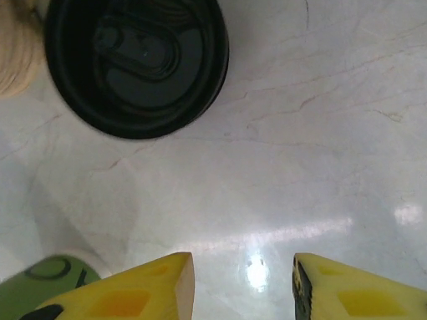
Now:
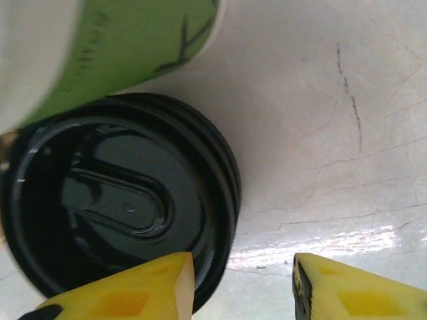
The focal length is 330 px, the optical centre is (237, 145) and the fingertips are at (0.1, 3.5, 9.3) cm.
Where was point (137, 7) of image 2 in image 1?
out of view
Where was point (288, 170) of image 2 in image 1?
[255, 46]
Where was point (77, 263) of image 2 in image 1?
[95, 95]
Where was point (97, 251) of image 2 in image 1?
[109, 91]
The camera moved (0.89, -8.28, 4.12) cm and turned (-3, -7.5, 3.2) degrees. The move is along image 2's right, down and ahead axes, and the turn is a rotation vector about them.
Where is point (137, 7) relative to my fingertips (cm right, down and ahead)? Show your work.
Same point in image 1: out of view, so can't triangulate
Depth by eye ≈ 8.1 cm
Right of the camera = (x - centre x) × depth / focal length = (137 - 237) × 8.1 / 330 = -2.5 cm
Down from the camera = (y - centre y) × depth / focal length = (7 - 145) × 8.1 / 330 = -3.4 cm
Offset = (right, down, depth) - fingertips = (-2.5, -3.4, 8.1) - (0.1, 3.5, 9.3) = (-2.6, -6.9, -1.2) cm
If I closed now, would that point be between the fingertips? no
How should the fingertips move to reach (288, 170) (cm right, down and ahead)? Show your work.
Same point in image 1: (255, 46)
Lens distortion: small
Without the rotation = (255, 46) rotated by (3, 7.5, -3.2) degrees = (293, 23)
Parallax in y = 23 - 170 = -147 px
Pixels from centre = 23 - 145 = -122 px
Depth = (focal length × move down - pixels from centre × move ahead) / parallax = (330 × (-8.28) - (-122) × 4.12) / (-147) = (-2732.4 - (-502.64)) / (-147) = -2229.76 / (-147) = 15.2 cm
Right of the camera = (x - centre x) × depth / focal length = (288 - 237) × 15.2 / 330 = 2.3 cm
Down from the camera = (y - centre y) × depth / focal length = (170 - 145) × 15.2 / 330 = 1.2 cm
Offset = (right, down, depth) - fingertips = (2.3, 1.2, 15.2) - (0.1, 3.5, 9.3) = (2.2, -2.3, 5.9) cm
If I closed now, would that point be between the fingertips? no
